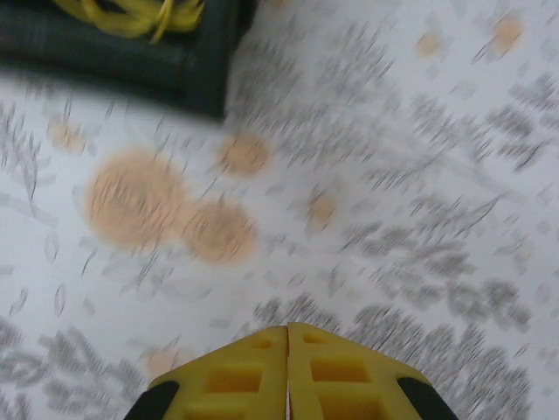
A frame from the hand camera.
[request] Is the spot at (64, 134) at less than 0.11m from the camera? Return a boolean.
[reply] False
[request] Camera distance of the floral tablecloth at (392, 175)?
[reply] 0.169m.
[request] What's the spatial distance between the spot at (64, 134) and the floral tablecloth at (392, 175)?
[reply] 0.159m.
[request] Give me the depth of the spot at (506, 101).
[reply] 0.173m.
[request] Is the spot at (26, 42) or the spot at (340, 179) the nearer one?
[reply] The spot at (26, 42).
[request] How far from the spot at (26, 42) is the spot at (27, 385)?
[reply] 0.149m.
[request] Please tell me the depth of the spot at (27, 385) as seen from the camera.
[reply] 0.158m.
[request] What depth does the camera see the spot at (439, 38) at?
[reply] 0.171m.
